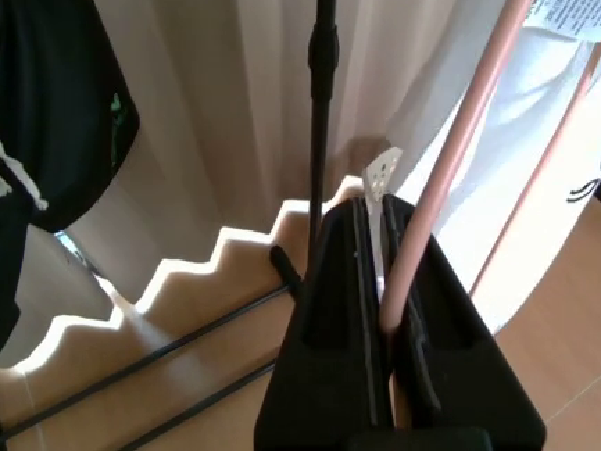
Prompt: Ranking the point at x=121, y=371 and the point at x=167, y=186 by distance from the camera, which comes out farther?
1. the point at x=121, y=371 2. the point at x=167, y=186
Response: 1

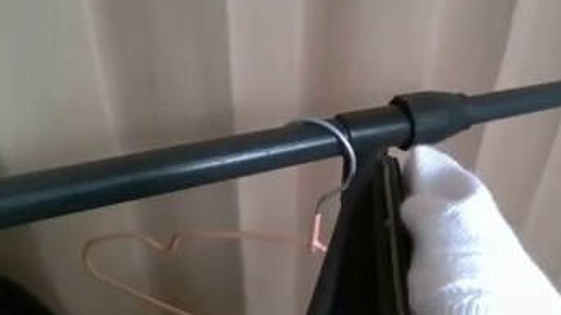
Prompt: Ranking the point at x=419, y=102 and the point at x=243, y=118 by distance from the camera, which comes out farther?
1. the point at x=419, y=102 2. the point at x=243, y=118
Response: 2

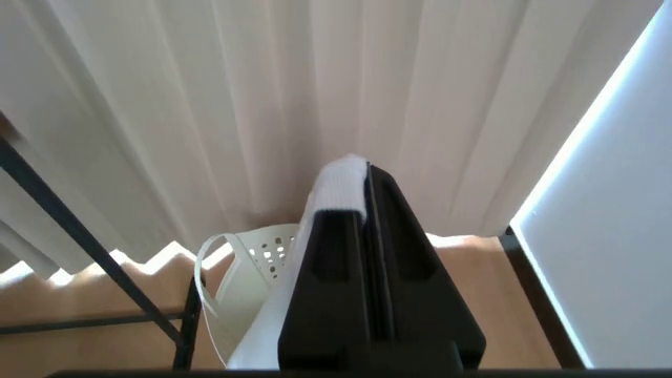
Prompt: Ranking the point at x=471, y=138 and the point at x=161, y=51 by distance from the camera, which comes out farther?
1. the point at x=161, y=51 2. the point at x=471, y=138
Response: 2

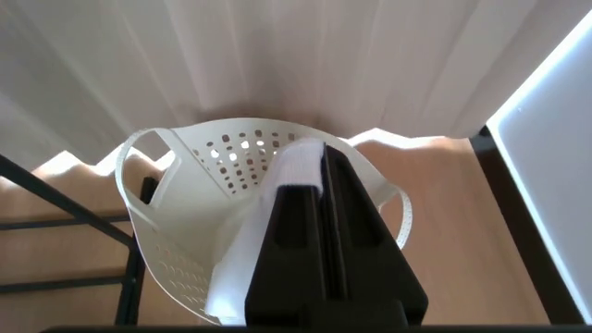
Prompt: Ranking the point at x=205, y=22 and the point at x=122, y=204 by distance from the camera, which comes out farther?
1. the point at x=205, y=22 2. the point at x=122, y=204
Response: 2

